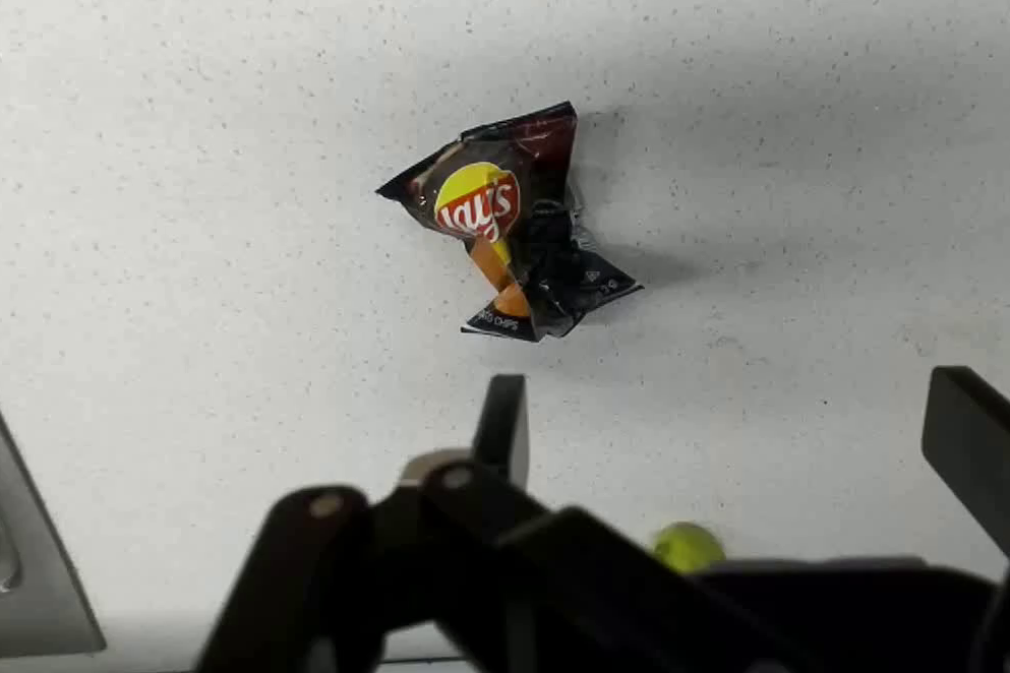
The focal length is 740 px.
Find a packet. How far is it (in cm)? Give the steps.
Pixel: (486, 193)
Edges: (464, 131), (578, 320)
Apparent size = sqrt((578 - 464)^2 + (320 - 131)^2) = 221 px
Real size: about 12.8 cm
Distance = focal length * real size / apparent size = 740 * 12.8 / 221 = 42.9 cm
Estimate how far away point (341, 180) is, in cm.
46.1
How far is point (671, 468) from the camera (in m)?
0.59
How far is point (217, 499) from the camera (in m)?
0.58
